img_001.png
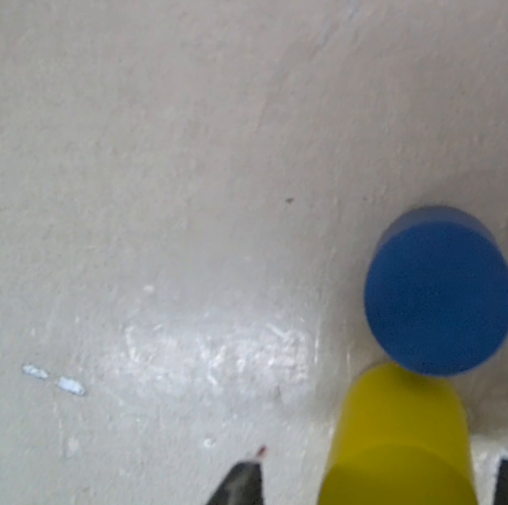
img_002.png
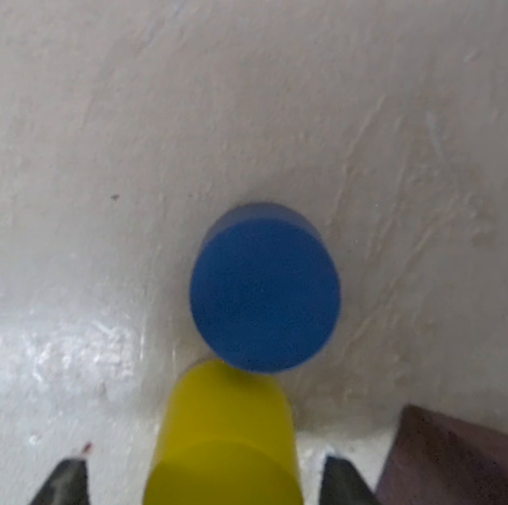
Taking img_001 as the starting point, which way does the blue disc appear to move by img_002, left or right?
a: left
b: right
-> a
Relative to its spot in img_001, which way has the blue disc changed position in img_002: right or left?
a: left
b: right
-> a
